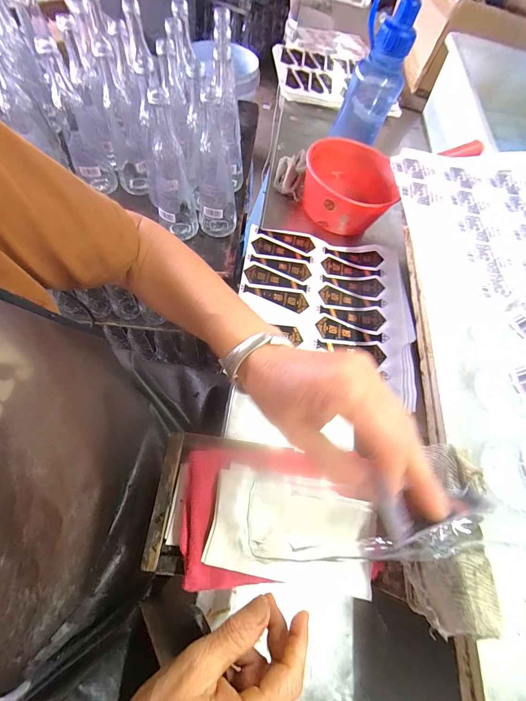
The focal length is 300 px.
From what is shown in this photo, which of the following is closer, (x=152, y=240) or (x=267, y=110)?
(x=152, y=240)

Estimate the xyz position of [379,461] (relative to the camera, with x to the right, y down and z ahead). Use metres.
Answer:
(0.060, 0.058, 0.156)

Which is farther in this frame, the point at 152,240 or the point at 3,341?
the point at 152,240

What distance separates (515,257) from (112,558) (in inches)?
24.26

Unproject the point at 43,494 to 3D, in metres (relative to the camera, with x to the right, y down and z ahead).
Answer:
(-0.146, 0.097, 0.196)

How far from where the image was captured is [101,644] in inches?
12.66

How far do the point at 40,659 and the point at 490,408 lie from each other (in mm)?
466

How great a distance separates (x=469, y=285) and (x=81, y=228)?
0.43 metres

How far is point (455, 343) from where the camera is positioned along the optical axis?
34.1cm

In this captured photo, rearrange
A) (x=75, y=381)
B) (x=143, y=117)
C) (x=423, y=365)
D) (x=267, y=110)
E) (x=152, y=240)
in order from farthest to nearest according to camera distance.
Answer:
(x=267, y=110) > (x=143, y=117) > (x=423, y=365) > (x=152, y=240) > (x=75, y=381)

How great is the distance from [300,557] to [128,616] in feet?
0.77

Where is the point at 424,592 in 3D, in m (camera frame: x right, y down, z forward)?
(0.123, 0.184, 0.228)

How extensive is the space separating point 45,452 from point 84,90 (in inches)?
24.59

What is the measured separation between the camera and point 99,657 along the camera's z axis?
0.32m

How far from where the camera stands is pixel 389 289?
49.9 cm

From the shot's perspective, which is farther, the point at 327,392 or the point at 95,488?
the point at 95,488

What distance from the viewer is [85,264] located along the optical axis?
9.70 inches

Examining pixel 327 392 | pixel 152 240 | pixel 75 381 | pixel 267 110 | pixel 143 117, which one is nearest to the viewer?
pixel 327 392

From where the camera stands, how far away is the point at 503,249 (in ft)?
1.43

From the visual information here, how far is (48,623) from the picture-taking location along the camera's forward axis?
7.57 inches

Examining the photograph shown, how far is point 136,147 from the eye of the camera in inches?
21.68

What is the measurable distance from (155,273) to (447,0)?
1270 mm

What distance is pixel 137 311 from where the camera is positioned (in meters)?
0.73
